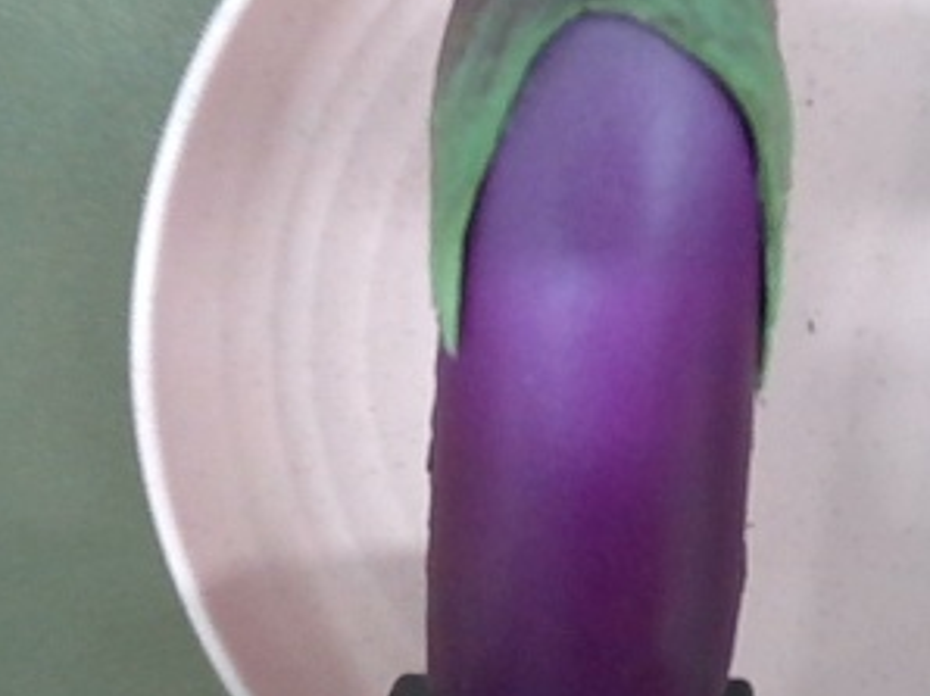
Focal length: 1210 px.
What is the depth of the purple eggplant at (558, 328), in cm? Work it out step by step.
Actual size ≈ 3.0 cm
Edges: (443, 322), (764, 340)
Size in the image = sqrt((764 - 443)^2 + (340 - 322)^2) = 322 px
Depth = focal length * actual size / size in the image = 1210 * 3.0 / 322 = 11.3 cm
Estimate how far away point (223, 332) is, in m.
0.176
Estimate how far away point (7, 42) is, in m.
0.182
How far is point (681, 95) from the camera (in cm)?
10.3
